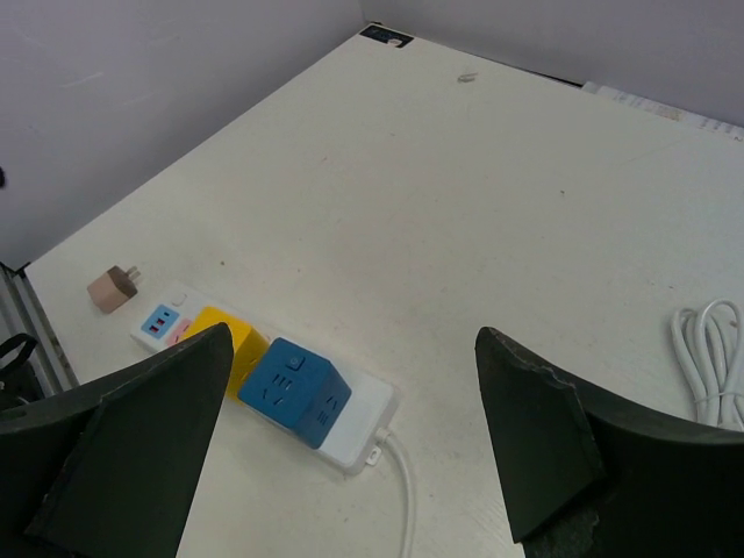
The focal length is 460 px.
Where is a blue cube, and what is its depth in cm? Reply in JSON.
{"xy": [293, 386], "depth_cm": 34.7}
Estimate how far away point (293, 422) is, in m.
0.331
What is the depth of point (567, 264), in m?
0.455
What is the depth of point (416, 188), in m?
0.563
